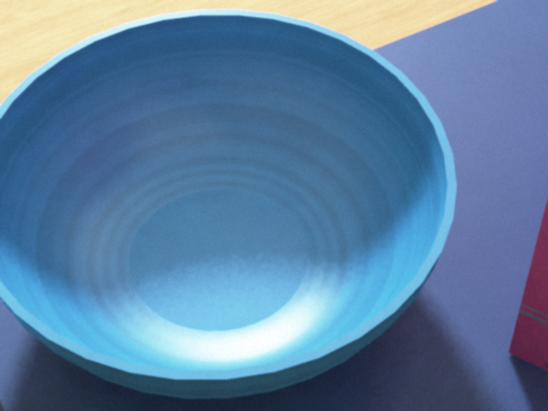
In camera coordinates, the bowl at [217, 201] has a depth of 45.5 cm.
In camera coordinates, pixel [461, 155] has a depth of 47.5 cm.
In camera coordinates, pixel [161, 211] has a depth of 45.3 cm.
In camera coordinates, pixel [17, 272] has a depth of 40.5 cm.
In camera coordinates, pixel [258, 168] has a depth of 46.4 cm.
